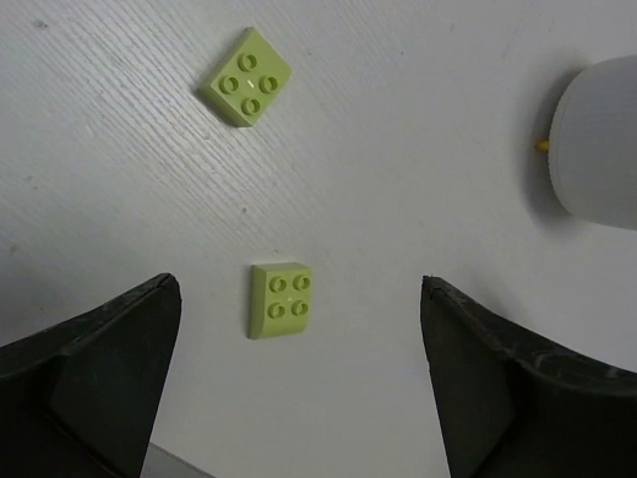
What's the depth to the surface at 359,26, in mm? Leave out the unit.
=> 307
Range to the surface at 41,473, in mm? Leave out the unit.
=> 76
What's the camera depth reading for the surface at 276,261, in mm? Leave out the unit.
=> 304
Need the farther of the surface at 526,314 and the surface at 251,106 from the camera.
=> surface at 526,314
